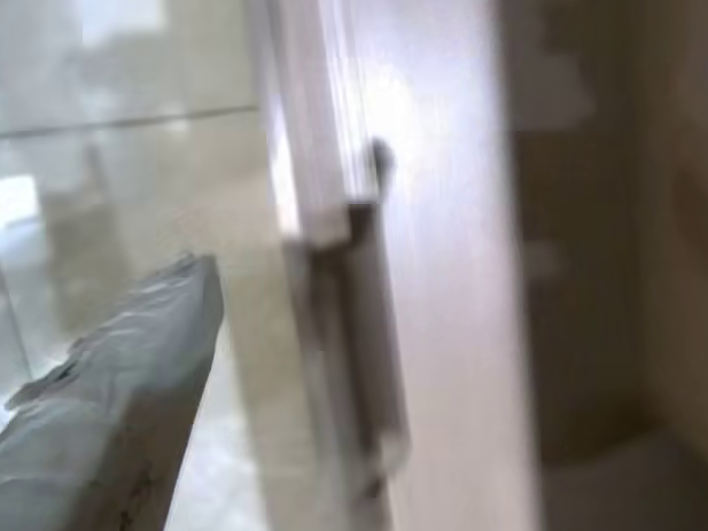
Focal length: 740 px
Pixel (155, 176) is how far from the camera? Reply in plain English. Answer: Relative to the camera, pixel (155, 176) sits at a depth of 53.6 cm.
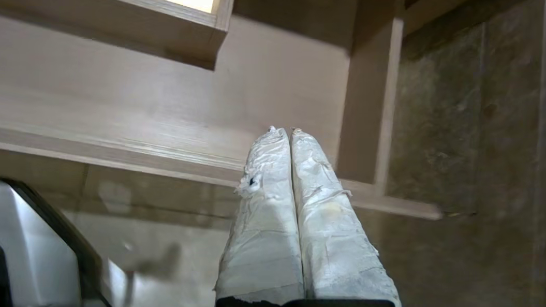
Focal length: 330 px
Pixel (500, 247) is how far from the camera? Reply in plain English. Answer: Relative to the camera, pixel (500, 247) sits at a depth of 42.8 cm.
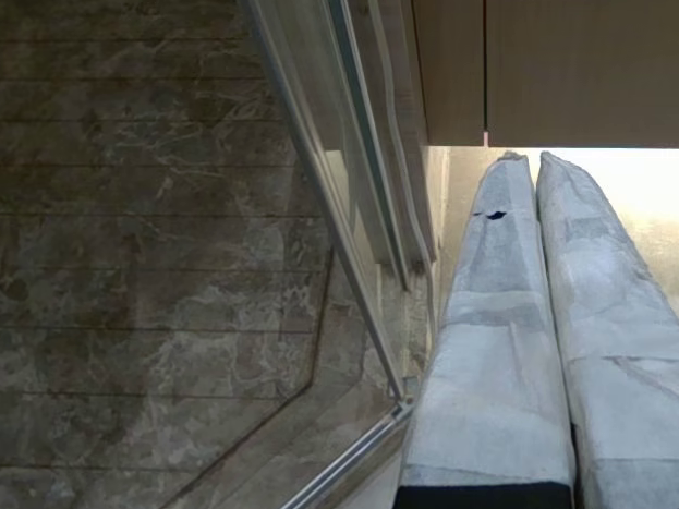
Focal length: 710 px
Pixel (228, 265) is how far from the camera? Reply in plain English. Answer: Relative to the camera, pixel (228, 265) sits at a depth of 86.1 cm.
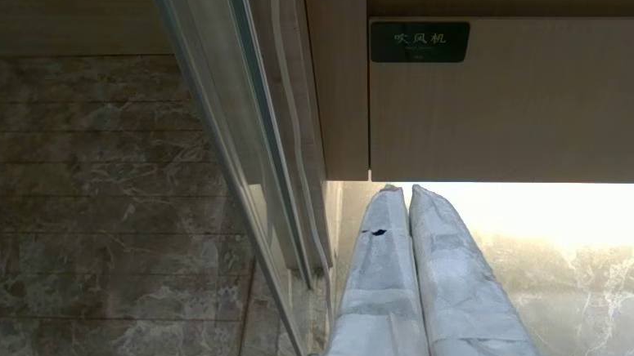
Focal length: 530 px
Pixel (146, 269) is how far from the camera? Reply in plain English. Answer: Relative to the camera, pixel (146, 269) sits at a depth of 83.5 cm.
